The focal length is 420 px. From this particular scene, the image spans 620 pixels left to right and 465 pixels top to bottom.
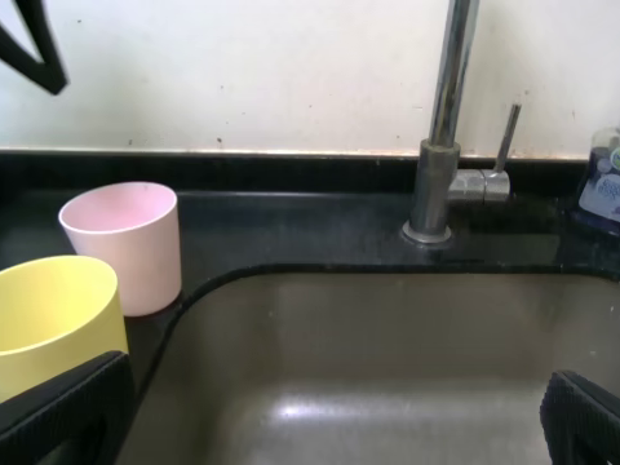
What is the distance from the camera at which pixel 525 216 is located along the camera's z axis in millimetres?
471

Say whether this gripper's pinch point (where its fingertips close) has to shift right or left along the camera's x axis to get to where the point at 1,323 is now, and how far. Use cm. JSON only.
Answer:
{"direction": "left", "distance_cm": 17.1}

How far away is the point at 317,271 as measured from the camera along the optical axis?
0.398 m

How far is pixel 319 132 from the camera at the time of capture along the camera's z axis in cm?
49.0

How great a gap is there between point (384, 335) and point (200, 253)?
19.9 centimetres

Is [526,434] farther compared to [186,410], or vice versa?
[526,434]

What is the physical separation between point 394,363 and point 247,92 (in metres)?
0.334

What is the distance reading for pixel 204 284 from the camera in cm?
37.1

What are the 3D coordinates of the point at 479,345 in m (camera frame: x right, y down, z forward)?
(0.178, 0.118, 0.429)

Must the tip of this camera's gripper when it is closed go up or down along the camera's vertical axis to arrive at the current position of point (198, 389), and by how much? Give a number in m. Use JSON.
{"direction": "down", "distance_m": 0.106}

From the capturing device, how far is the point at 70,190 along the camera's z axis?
20.34 inches

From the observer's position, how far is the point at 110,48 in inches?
17.77

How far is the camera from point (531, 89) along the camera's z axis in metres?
0.461

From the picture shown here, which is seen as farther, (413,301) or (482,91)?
(482,91)

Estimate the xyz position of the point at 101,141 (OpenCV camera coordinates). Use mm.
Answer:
(-239, -105, 502)

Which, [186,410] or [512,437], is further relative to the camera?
[512,437]

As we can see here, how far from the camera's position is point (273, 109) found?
1.569ft

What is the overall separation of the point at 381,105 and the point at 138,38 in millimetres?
263

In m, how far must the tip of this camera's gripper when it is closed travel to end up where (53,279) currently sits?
0.218

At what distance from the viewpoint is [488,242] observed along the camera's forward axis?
0.426m

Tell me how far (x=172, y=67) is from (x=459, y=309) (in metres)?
0.389

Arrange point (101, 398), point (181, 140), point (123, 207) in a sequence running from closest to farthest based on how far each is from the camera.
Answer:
point (101, 398)
point (123, 207)
point (181, 140)

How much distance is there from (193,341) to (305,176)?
23.1 centimetres

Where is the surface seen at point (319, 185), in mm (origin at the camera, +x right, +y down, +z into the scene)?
(13, -56, 507)

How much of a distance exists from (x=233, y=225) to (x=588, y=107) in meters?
0.427

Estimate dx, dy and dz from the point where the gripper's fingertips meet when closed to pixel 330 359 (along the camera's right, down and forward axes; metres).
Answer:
(0.015, 0.102, 0.341)

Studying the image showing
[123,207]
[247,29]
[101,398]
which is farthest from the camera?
[247,29]
